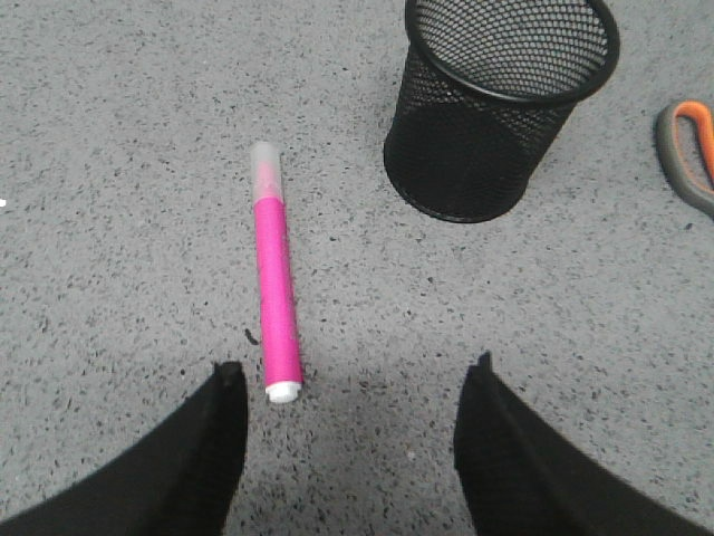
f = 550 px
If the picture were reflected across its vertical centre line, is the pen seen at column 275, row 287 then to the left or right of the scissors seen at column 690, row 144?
right
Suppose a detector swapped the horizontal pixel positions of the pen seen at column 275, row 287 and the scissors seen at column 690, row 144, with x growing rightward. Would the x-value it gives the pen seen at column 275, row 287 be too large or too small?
too large
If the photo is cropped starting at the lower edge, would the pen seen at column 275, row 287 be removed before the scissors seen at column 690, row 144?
yes
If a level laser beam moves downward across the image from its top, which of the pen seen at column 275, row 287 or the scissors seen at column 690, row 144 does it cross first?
the scissors
